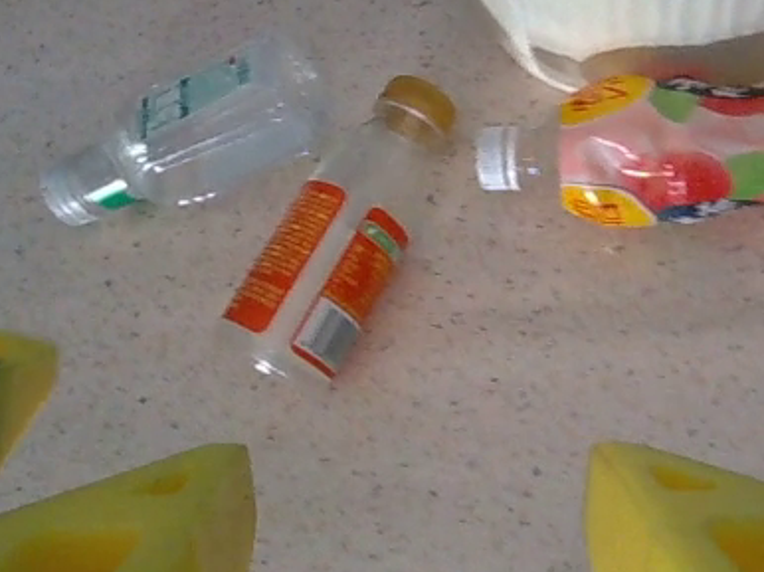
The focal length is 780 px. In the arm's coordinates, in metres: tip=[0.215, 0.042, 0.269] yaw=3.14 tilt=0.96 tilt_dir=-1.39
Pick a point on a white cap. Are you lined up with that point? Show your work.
White cap: pixel (497, 141)
Where the gripper would land, going straight down: (581, 559)
Offset right in the image ≈ -0.016 m
Offset up in the image ≈ 0.173 m
Image right, in the arm's axes = (cos(yaw), sin(yaw)) = (cos(3.14), sin(3.14)) = (-1.000, 0.002)
Image up, in the arm's axes = (-sin(yaw), cos(yaw)) = (-0.002, -1.000)
Move = offset right × image right + offset up × image up = -0.016 × (-1.000, 0.002) + 0.173 × (-0.002, -1.000) = (0.016, -0.173) m
New position = tip + move = (0.215, 0.042) + (0.016, -0.173) = (0.231, -0.131) m
Length of the move = √(0.016² + (-0.173)²) = 0.174 m
Lined up (within 0.02 m)? 0.174 ≥ 0.02, so no
